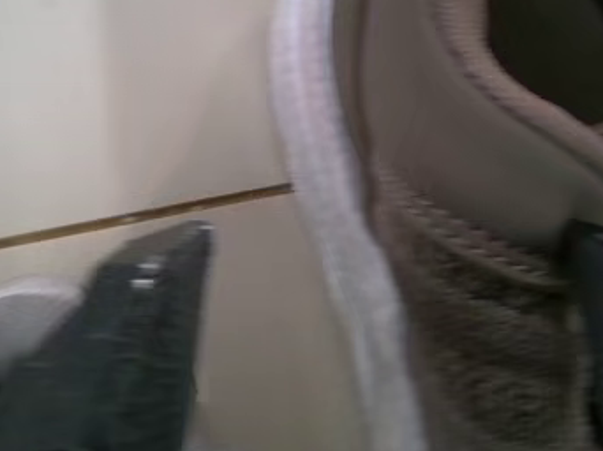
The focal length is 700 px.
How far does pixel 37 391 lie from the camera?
66 millimetres

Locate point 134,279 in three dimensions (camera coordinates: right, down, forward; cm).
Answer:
(-1.9, 0.6, 8.1)

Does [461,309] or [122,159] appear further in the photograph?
[122,159]

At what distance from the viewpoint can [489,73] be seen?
0.300 feet

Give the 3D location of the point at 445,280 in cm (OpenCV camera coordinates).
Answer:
(2.2, 0.8, 10.4)

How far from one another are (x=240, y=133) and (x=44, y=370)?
0.12 metres

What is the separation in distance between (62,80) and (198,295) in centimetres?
10.8

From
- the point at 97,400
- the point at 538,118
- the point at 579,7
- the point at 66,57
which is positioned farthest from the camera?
the point at 66,57

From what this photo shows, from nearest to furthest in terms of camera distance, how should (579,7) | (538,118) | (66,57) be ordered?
1. (538,118)
2. (579,7)
3. (66,57)

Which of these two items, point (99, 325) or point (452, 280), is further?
point (452, 280)

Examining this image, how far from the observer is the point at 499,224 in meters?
0.10

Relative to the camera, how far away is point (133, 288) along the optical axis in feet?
0.26

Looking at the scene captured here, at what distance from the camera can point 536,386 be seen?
10.3 cm

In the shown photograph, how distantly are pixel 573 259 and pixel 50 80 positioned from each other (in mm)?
141

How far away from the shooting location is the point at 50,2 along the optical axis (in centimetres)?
18.7

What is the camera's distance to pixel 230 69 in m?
0.19

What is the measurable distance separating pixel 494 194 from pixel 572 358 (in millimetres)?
27

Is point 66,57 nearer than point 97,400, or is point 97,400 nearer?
point 97,400

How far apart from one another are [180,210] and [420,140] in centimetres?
9.0

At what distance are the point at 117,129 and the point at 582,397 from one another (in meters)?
0.13

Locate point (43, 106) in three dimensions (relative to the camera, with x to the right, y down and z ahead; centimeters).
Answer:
(-6.6, -3.1, 17.9)

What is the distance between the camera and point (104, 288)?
0.08 meters

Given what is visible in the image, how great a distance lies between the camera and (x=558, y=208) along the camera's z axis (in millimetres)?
95
